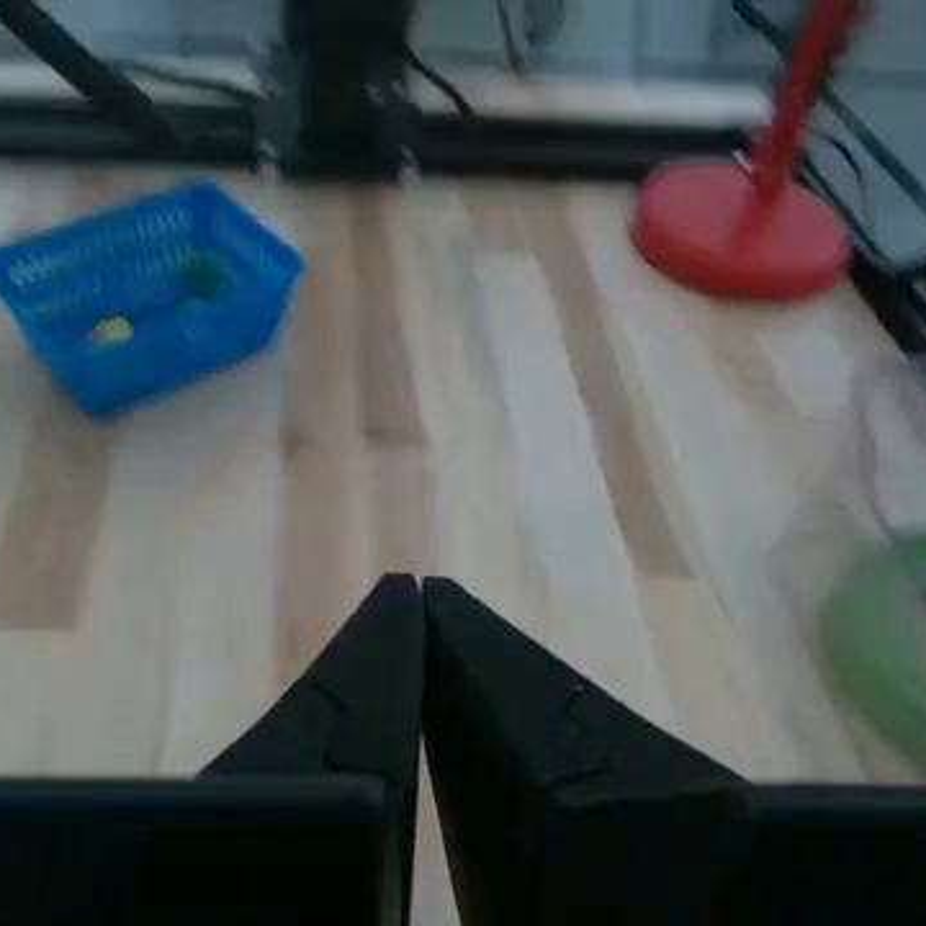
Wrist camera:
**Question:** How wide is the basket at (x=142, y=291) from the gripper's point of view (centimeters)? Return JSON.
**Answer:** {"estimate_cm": 15.3}

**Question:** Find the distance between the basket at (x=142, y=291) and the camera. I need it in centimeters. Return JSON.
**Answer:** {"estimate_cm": 52.6}

